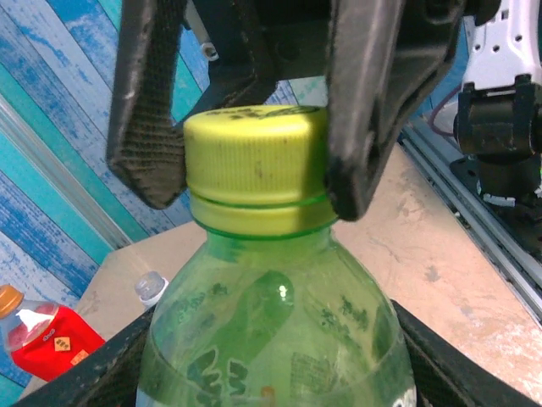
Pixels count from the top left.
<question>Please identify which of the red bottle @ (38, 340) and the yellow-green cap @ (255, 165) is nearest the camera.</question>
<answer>yellow-green cap</answer>
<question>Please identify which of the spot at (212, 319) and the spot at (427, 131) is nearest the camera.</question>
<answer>spot at (212, 319)</answer>
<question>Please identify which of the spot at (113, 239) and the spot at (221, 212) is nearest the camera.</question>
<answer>spot at (221, 212)</answer>
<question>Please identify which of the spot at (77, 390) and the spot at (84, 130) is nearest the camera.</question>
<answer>spot at (77, 390)</answer>
